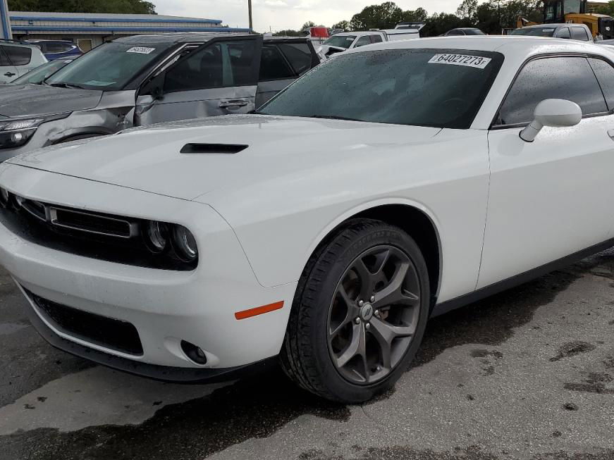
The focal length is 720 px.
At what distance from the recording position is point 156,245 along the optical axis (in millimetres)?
2463

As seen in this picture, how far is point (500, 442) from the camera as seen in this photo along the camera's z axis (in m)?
2.60

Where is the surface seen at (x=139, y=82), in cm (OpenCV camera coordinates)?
(-150, -134, 665)

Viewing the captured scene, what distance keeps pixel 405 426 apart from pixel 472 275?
32.0 inches

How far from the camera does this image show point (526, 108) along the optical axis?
3.46m

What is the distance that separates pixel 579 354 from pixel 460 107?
1319 mm

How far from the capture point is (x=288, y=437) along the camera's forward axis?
8.80 feet

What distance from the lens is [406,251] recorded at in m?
2.86

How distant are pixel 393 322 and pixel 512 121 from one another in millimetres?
1143

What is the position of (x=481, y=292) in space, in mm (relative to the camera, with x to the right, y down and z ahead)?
(821, 296, 3331)

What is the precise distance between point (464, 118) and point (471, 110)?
2.7 inches

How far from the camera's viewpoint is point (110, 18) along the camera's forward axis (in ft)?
137

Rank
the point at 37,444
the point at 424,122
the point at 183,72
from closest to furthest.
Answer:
1. the point at 37,444
2. the point at 424,122
3. the point at 183,72

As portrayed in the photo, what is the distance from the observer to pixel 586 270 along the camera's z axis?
474 cm

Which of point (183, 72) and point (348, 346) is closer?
point (348, 346)

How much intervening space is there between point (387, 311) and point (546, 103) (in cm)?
119

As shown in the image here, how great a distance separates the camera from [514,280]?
11.4ft

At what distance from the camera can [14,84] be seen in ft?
25.1

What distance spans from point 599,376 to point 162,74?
476cm

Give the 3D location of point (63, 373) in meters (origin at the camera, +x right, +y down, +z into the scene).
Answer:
(-1.10, 0.65, 3.31)

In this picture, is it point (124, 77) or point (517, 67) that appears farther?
point (124, 77)

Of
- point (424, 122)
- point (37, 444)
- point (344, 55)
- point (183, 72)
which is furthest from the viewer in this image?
point (183, 72)

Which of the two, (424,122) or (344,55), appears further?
(344,55)
